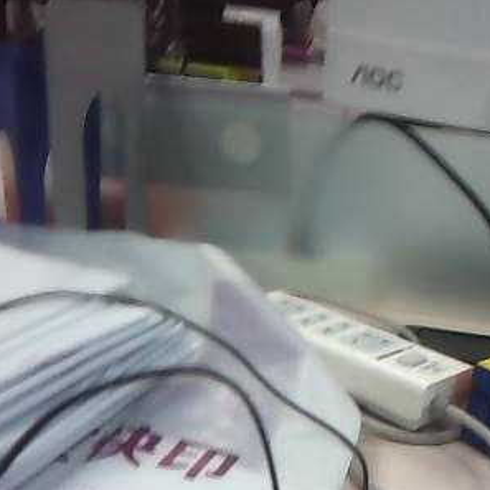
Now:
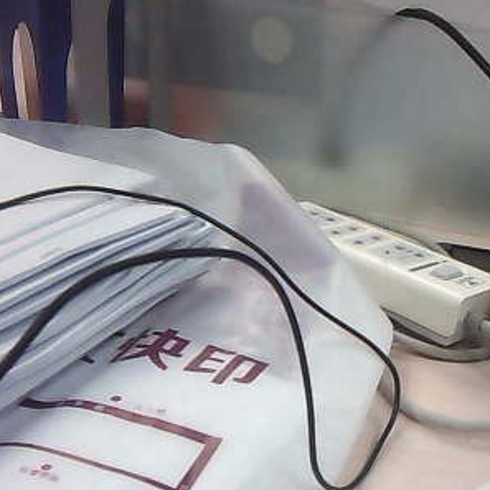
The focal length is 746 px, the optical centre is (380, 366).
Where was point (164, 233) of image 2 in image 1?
[138, 334]
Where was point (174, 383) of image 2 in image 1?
[147, 480]
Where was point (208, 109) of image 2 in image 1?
[182, 206]
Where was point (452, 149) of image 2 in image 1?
[416, 238]
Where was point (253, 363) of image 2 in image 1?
[224, 457]
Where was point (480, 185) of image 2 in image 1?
[444, 271]
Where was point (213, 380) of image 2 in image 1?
[186, 475]
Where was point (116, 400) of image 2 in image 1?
out of view
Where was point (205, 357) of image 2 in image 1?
[177, 452]
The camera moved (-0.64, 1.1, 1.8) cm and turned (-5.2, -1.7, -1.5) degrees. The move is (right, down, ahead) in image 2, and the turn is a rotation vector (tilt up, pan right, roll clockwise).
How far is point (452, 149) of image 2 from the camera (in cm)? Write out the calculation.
Match in image 1: (416, 238)
Lens distortion: small
Without the rotation = (416, 238) rotated by (5.2, 1.7, 1.5) degrees = (443, 168)
Parallax in y = 168 - 149 = 19 px
Pixels from centre = 168 - 366 = -198 px
Depth = (focal length · move down - pixels from centre · move ahead) / parallax = (746 · 1.1 - (-198) · 1.8) / 19 = (820.6 - (-356.4)) / 19 = 1177 / 19 = 61.9 cm
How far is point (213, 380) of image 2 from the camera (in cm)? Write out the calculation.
Match in image 1: (186, 475)
Lens distortion: small
Without the rotation = (186, 475) rotated by (5.2, 1.7, 1.5) degrees = (209, 401)
Parallax in y = 401 - 380 = 21 px
Pixels from centre = 401 - 366 = 35 px
Depth = (focal length · move down - pixels from centre · move ahead) / parallax = (746 · 1.1 - 35 · 1.8) / 21 = (820.6 - 63) / 21 = 757.6 / 21 = 36.1 cm
